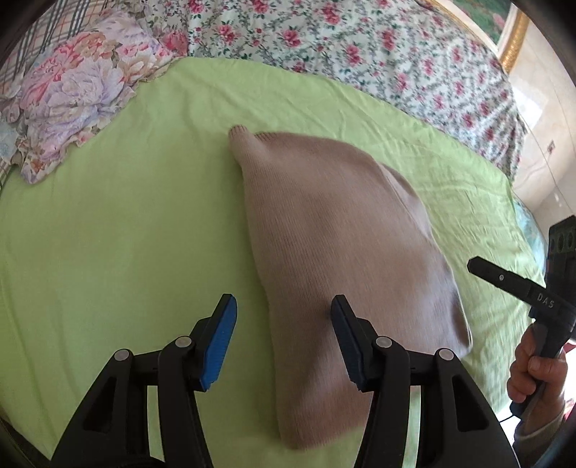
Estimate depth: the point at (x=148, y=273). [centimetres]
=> around 17.3 centimetres
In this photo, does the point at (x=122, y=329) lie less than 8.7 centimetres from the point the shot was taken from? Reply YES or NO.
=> NO
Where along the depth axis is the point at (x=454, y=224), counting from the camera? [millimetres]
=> around 343 millimetres
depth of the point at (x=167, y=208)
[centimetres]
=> around 21.3 centimetres
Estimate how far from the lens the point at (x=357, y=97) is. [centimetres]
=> around 41.9 centimetres
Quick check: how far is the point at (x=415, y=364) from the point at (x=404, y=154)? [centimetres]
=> around 47.3 centimetres
